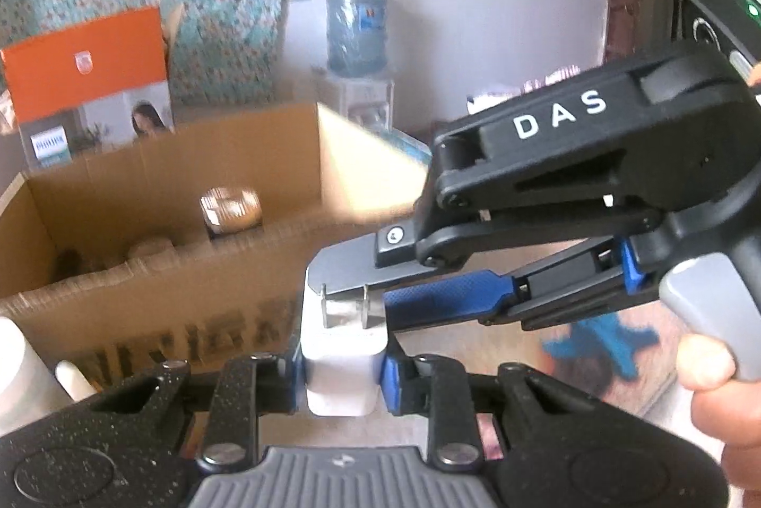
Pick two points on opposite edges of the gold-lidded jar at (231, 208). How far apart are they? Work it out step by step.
Real span ~ 5.4 cm
Endpoints: (202, 216), (259, 202)
Span in pixels = sqrt((259 - 202)**2 + (216 - 202)**2) = 59 px
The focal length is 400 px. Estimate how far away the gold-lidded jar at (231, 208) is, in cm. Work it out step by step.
Distance from the camera = focal length * real span / span in pixels = 400 * 5.4 / 59 = 36.6 cm
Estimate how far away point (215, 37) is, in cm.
143.7
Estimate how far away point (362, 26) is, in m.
1.42
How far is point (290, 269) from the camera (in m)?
0.20
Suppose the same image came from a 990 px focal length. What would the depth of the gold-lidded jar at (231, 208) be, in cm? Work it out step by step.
Distance from the camera = focal length * real span / span in pixels = 990 * 5.4 / 59 = 90.6 cm
